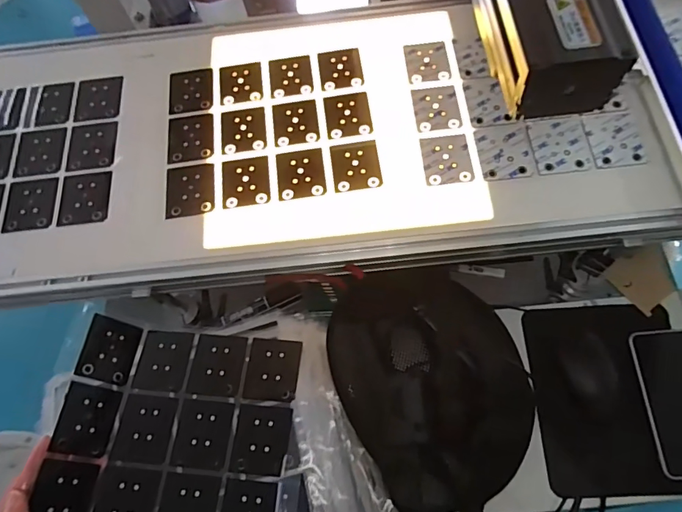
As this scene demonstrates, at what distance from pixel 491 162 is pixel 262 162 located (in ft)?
0.825

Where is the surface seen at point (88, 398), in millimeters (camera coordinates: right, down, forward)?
(-251, 142, 468)

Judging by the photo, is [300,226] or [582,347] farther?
[582,347]

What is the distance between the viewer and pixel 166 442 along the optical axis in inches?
18.71

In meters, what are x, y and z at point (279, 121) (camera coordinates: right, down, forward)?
(-0.071, -0.155, 0.545)

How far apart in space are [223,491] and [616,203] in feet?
1.614

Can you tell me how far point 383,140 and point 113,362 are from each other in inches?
14.82

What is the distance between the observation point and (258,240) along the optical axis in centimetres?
48.5

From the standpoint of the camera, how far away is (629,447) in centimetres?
50.6

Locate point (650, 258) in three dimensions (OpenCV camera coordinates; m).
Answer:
(0.401, 0.004, 0.582)

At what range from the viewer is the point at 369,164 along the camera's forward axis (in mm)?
508

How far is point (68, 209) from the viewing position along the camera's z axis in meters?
0.526

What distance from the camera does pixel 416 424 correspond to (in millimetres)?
471

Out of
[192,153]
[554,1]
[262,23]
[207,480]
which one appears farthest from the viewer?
[262,23]

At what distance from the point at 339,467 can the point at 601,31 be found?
1.521ft

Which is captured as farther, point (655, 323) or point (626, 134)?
point (655, 323)

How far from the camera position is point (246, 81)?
57.6 centimetres

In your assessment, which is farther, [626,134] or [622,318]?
[622,318]

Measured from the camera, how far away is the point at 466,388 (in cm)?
48.5

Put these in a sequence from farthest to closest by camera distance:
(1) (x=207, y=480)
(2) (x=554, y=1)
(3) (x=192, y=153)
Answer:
(3) (x=192, y=153), (1) (x=207, y=480), (2) (x=554, y=1)

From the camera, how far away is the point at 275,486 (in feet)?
1.470

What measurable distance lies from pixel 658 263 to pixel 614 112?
0.700 feet

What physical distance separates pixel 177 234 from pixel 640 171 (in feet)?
1.613
